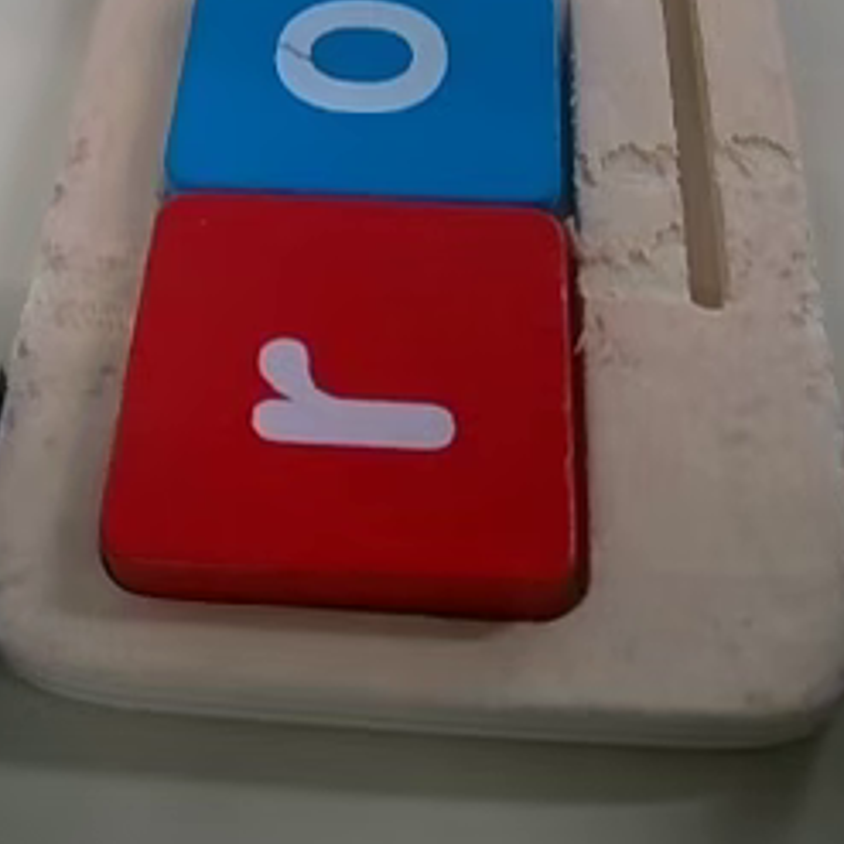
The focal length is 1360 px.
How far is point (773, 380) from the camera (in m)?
0.10
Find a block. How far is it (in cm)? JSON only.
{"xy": [350, 432], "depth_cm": 8.8}
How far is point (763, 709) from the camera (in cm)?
8.3
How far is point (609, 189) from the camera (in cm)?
10.6
